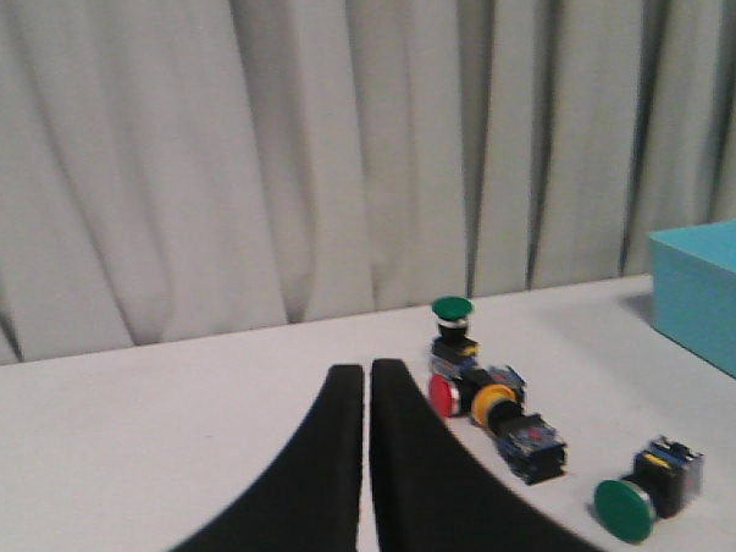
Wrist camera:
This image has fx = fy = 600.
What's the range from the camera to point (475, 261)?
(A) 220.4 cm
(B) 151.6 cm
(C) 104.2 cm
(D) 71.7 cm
(D) 71.7 cm
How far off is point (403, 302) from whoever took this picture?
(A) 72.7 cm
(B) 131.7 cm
(A) 72.7 cm
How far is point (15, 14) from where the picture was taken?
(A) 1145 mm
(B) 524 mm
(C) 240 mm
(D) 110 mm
(B) 524 mm
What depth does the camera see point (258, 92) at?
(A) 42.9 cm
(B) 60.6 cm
(B) 60.6 cm
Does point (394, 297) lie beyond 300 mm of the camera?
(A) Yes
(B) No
(A) Yes
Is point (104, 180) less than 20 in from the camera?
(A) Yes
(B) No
(B) No
